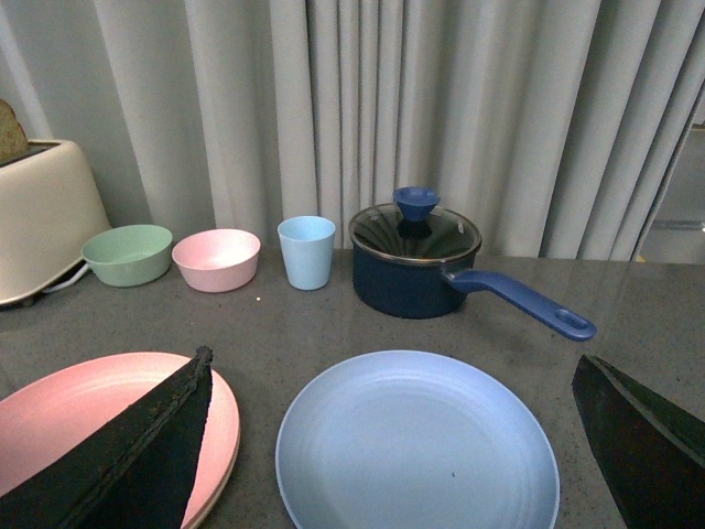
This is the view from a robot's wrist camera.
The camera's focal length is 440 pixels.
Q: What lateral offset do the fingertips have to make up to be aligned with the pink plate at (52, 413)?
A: 11.2 inches to the left
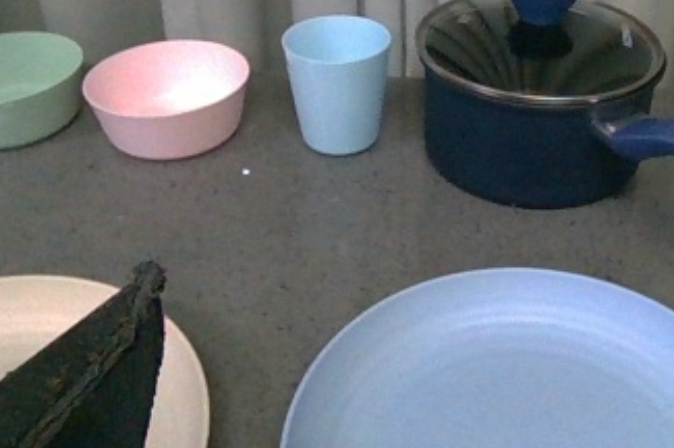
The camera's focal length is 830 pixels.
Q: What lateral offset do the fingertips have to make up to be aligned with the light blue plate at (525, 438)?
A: 1.5 inches to the right
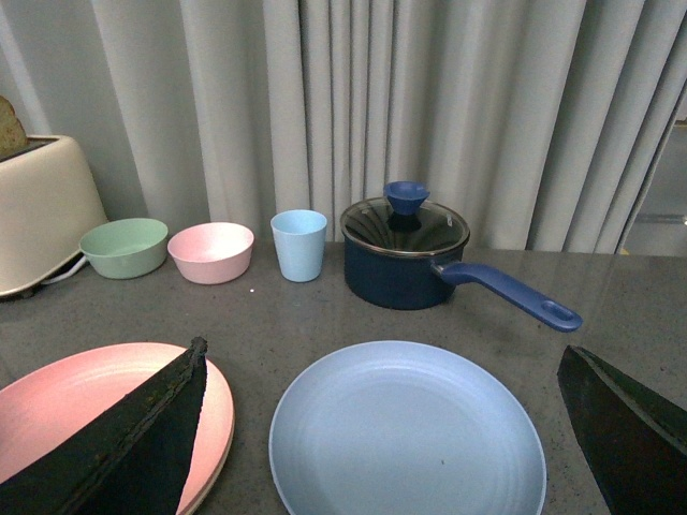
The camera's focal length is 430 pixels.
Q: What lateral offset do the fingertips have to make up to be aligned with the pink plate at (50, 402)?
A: 11.2 inches to the left
